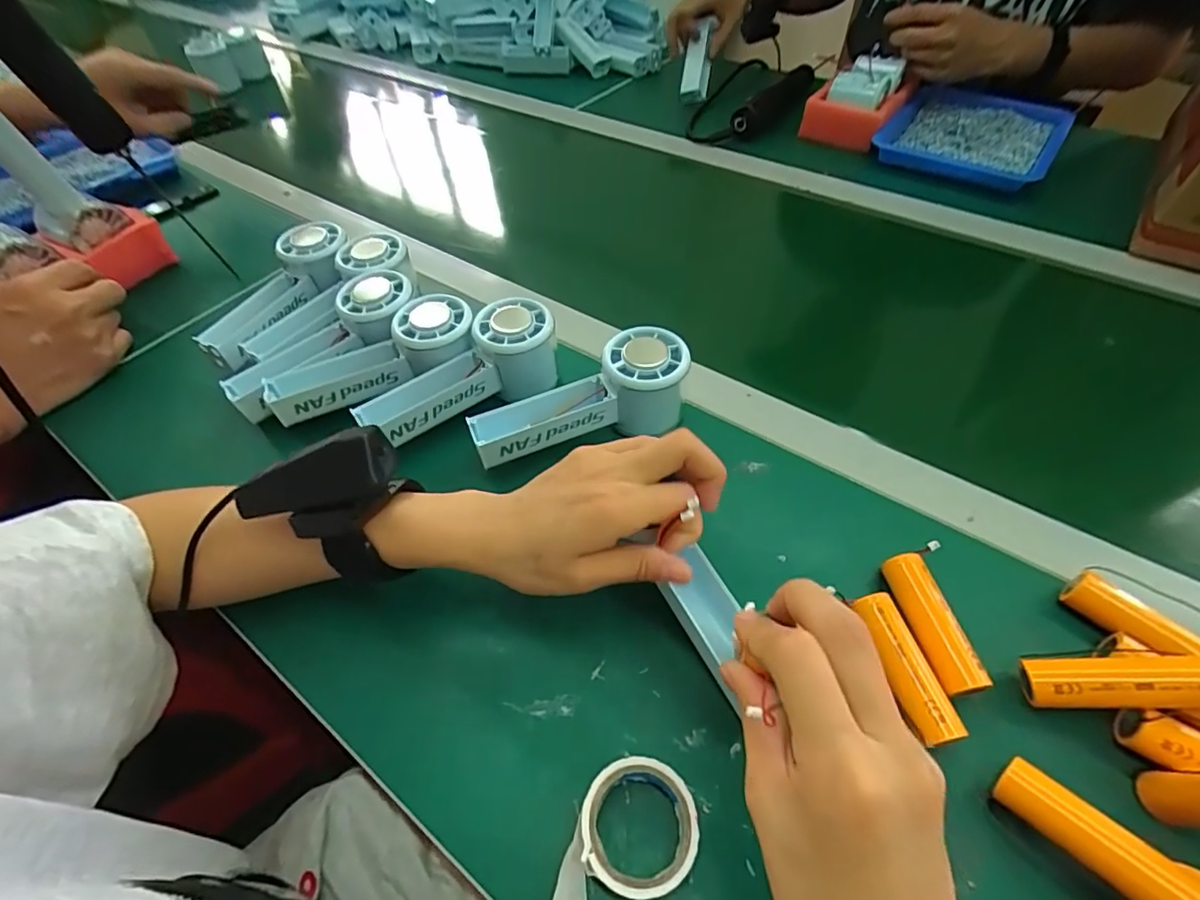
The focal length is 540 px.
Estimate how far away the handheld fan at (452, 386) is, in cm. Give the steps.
Edges: (351, 411), (556, 335)
Real span ≈ 15.6 cm
Apparent span = √((556 − 351)² + (411 − 335)²) = 219 px
Distance = focal length × real span ÷ apparent span = 540 × 15.6 ÷ 219 = 38.5 cm
